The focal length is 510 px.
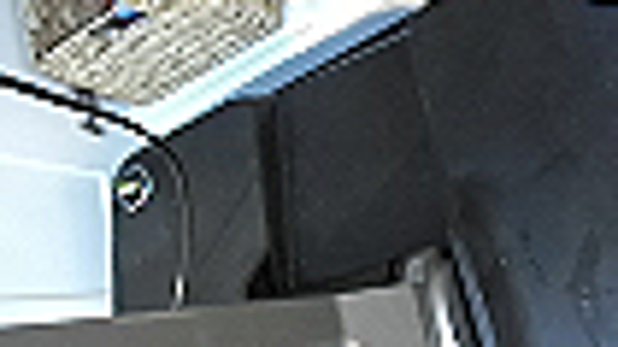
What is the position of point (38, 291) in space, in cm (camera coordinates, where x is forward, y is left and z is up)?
(68.4, 34.2, -15.1)

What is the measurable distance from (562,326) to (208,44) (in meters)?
0.638

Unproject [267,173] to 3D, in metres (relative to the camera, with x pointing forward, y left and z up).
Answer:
(0.561, 0.042, -0.001)

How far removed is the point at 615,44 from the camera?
39.1cm

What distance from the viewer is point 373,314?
0.279 metres

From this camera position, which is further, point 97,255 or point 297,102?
point 97,255

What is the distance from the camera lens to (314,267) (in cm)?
51.2

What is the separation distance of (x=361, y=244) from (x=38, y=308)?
44.2 cm

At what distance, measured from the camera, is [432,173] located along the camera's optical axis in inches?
18.75

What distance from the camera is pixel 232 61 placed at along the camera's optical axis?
860mm

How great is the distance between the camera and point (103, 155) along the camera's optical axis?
0.849 meters

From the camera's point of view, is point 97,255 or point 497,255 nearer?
point 497,255

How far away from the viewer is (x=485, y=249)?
400 mm

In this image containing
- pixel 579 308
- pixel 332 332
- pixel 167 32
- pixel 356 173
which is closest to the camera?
pixel 332 332

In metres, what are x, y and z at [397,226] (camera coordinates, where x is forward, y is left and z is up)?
(0.479, -0.084, -0.050)

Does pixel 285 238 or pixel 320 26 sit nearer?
pixel 285 238

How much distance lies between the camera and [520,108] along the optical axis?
419mm

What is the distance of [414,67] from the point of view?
49.0cm

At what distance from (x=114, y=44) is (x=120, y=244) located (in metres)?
0.290

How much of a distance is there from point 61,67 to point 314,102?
40.3cm

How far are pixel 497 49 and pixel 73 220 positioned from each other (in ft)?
2.025

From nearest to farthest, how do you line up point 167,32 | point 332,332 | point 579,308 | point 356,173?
point 332,332 < point 579,308 < point 356,173 < point 167,32

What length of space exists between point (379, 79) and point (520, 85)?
16.7 cm
